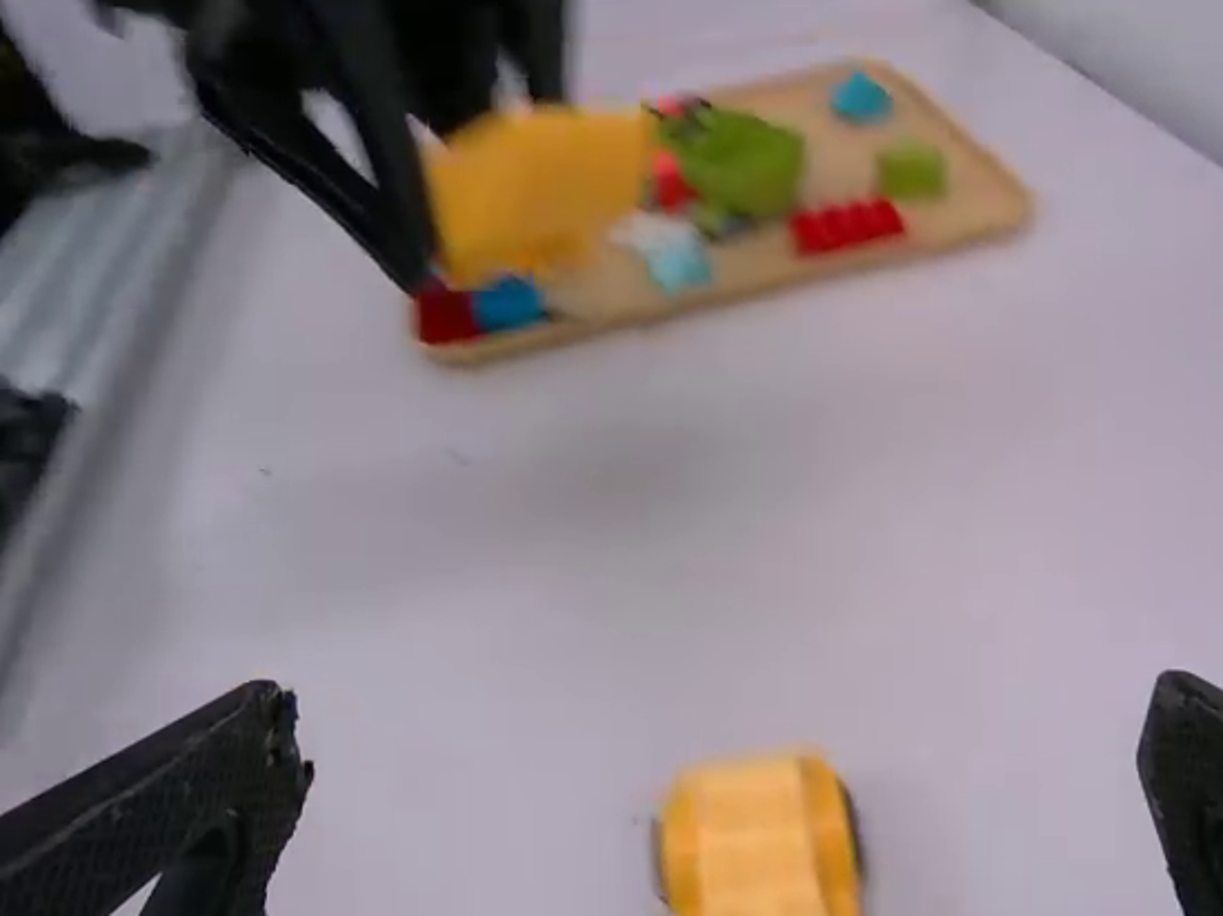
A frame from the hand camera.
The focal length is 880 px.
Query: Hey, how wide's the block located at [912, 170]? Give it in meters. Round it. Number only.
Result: 0.04
